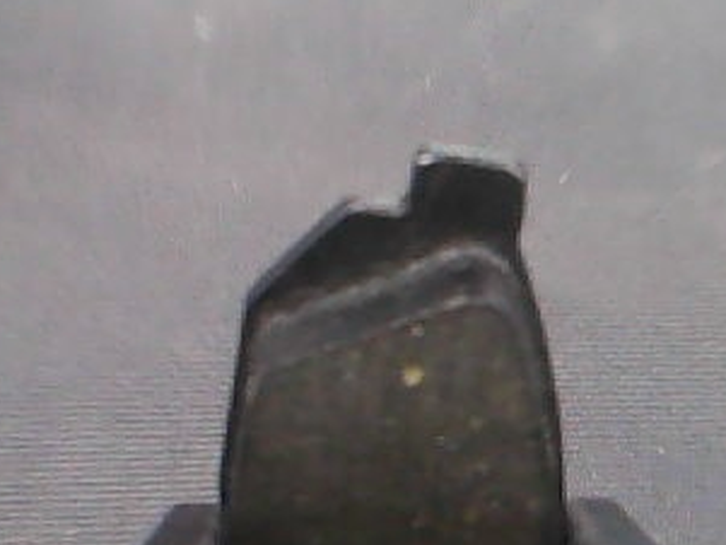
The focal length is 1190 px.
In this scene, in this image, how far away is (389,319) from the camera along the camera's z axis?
11.2 centimetres

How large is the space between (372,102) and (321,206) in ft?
0.175

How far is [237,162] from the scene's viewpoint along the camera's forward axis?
16.49 inches

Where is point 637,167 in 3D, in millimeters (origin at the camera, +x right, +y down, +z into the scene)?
(100, -38, 433)

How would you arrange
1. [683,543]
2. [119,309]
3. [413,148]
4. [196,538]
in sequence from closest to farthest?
1. [196,538]
2. [683,543]
3. [119,309]
4. [413,148]

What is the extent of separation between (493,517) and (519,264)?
0.025 meters

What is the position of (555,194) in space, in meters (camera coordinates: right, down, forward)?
(0.069, -0.028, 0.423)

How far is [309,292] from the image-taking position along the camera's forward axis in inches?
4.58

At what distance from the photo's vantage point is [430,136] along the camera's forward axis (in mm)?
434

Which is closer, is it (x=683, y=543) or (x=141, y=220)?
(x=683, y=543)

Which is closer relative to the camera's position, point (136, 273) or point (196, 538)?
point (196, 538)

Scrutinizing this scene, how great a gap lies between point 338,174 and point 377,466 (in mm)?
310

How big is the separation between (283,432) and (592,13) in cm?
39.8

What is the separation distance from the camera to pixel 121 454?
0.351 meters

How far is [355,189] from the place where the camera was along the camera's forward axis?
417 millimetres

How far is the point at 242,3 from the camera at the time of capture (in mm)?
466

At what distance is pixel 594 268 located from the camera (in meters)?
0.405

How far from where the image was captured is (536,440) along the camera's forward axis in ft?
0.375

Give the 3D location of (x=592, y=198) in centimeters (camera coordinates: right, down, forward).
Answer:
(8.2, -2.6, 42.2)

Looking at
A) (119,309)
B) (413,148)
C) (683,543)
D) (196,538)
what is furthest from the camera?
(413,148)

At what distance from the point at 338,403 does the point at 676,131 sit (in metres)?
0.358

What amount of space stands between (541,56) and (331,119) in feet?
0.296

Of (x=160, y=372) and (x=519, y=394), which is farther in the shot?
(x=160, y=372)
